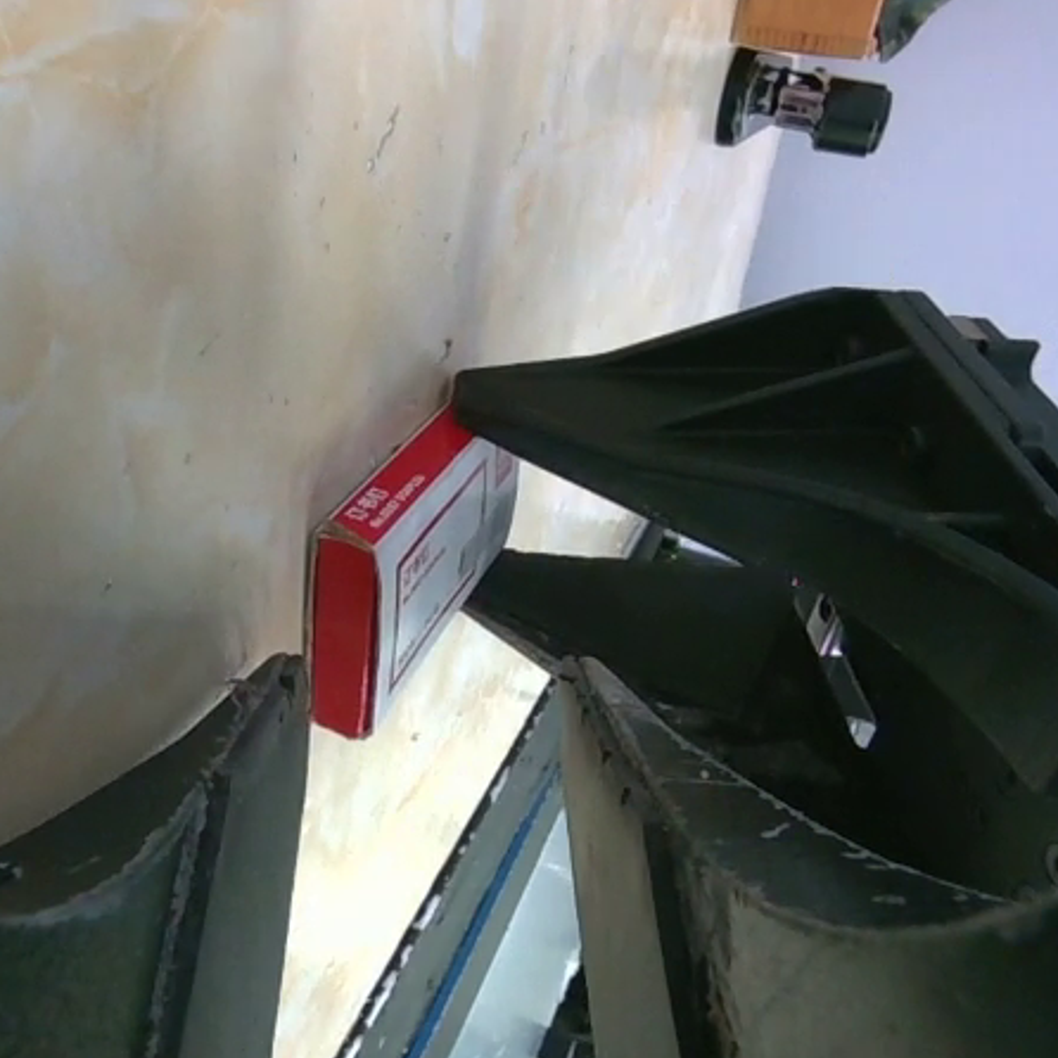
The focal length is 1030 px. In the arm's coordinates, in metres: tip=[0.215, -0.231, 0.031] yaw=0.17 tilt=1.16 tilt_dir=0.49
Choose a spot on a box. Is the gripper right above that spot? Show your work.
Box: pixel (411, 537)
Going straight down, the gripper lands at: (280, 635)
Error right in the picture ≈ 0.022 m
Error up in the picture ≈ 0.008 m
Picture right, in the arm's axes = (cos(yaw), sin(yaw)) = (cos(0.17), sin(0.17)) = (0.986, 0.169)
Picture up, in the arm's axes = (-sin(yaw), cos(yaw)) = (-0.169, 0.986)
Move = error right × picture right + error up × picture up = 0.022 × (0.986, 0.169) + 0.008 × (-0.169, 0.986) = (0.020, 0.012) m
New position = tip + move = (0.215, -0.231) + (0.020, 0.012) = (0.235, -0.219) m
Distance to move = √(0.020² + 0.012²) = 0.023 m
Lined up (within 0.02 m)? 0.023 ≥ 0.02, so no
